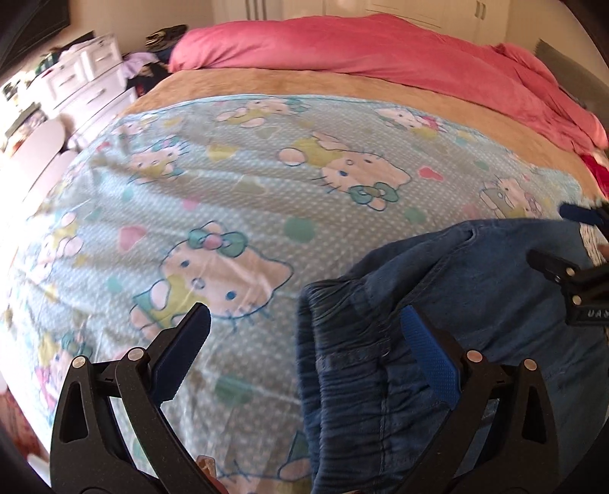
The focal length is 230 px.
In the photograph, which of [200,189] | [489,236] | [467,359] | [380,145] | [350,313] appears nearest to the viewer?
[467,359]

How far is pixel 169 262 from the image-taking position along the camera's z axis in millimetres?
164

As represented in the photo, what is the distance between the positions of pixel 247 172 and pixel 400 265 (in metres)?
0.161

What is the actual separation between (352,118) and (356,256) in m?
0.213

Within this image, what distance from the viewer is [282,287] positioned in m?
0.157

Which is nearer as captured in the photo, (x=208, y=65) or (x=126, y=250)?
(x=126, y=250)

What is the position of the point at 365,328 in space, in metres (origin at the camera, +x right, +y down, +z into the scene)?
(0.032, 0.046, 0.116)

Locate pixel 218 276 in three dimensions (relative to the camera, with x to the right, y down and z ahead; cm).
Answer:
(-6.2, 2.4, 16.0)

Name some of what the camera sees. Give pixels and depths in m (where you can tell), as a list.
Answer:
- light blue cartoon-cat blanket (228,182): 0.207 m
- tan cover (343,87): 0.354 m
- elastic waistband (343,365): 0.111 m
- pink duvet (381,46)

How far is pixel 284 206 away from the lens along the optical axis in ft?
0.628

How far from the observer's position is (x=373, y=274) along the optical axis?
0.127 meters

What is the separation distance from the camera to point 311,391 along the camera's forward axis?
0.113m

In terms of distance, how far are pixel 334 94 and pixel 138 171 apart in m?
0.321

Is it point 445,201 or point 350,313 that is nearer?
point 350,313

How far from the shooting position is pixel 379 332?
11.6cm

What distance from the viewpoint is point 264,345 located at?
136mm

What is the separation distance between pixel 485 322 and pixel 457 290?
0.034m

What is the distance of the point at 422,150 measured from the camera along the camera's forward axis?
9.78 inches
